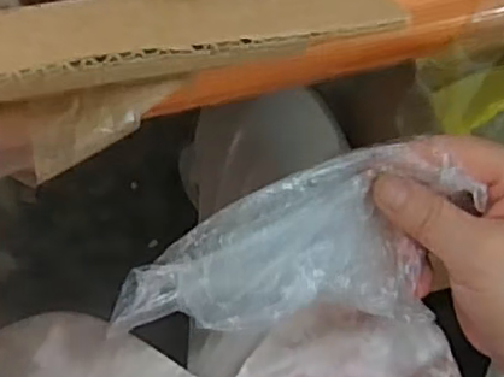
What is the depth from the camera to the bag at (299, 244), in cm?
28.8
